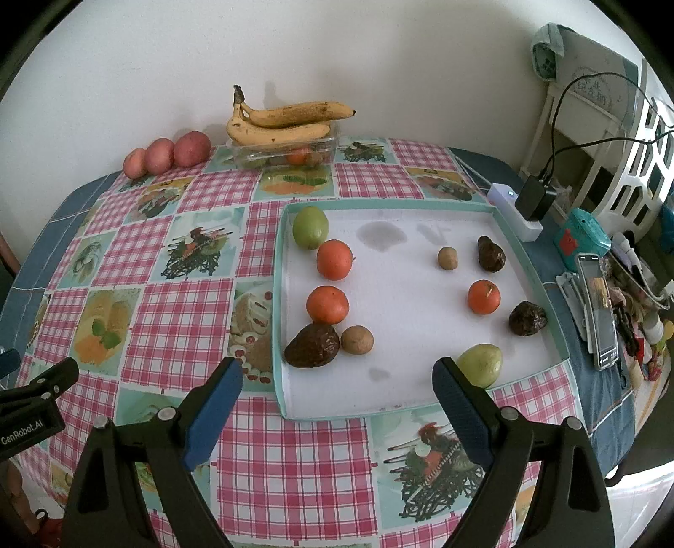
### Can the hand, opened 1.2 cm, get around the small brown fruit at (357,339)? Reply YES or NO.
NO

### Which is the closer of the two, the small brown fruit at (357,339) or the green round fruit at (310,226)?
small brown fruit

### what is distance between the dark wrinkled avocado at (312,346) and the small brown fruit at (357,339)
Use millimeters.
37

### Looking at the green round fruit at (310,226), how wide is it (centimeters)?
3.9

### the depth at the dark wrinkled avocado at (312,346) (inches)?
7.7

